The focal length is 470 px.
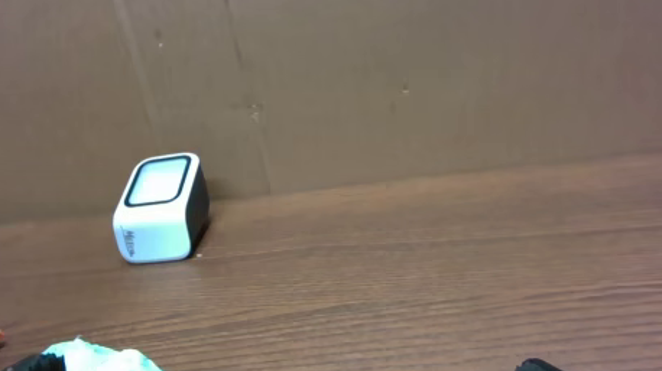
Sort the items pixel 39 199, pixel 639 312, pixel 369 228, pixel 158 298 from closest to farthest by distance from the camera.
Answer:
pixel 639 312 → pixel 158 298 → pixel 369 228 → pixel 39 199

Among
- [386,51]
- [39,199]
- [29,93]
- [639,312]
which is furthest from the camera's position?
[39,199]

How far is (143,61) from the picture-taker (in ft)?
1.942

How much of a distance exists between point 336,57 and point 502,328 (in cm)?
36.0

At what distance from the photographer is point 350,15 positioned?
551mm

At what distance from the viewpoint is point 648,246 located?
42.0 centimetres

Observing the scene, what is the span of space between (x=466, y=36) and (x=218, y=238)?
14.46 inches

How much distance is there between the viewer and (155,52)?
58.7cm

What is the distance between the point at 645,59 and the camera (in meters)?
0.546

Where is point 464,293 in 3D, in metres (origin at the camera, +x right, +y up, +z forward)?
(0.110, -0.090, 0.396)

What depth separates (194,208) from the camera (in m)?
0.534

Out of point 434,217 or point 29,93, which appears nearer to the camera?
point 434,217

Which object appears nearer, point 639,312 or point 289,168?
point 639,312

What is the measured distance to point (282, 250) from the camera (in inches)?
19.87

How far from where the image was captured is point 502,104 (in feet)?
1.898

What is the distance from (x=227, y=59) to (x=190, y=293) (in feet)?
0.969

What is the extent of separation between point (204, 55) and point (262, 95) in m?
0.087

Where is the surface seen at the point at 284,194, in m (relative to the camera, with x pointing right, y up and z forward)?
(-0.066, -0.012, 0.645)

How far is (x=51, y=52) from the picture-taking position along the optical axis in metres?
0.599

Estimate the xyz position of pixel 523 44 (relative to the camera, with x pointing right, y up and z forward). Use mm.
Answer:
(213, 157, 548)

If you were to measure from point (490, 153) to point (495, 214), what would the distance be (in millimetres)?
122

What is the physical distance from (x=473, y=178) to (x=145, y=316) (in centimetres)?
41.3

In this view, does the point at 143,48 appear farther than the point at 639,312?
Yes
